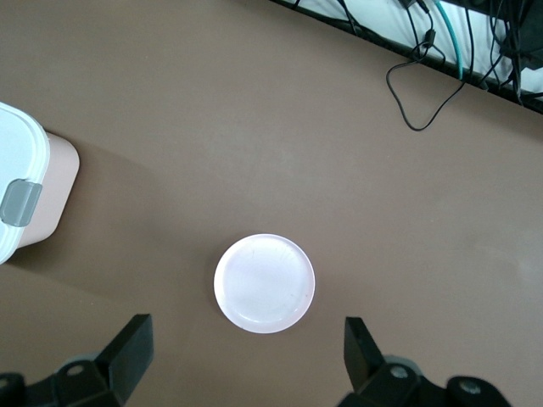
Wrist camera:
The pink plate — depth?
=> Looks like 61.9 centimetres.
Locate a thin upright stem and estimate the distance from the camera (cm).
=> I don't see the thin upright stem anywhere in the frame.
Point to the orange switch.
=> I'd need a view that shows the orange switch, and this one doesn't.
Say the depth of the point at <381, 243>.
=> 62.9 centimetres from the camera.
Where in the image can you see a white lidded box?
=> <19, 153>
Distance between the point at <211, 347> and the point at <110, 158> please
=> approx 40.3 centimetres
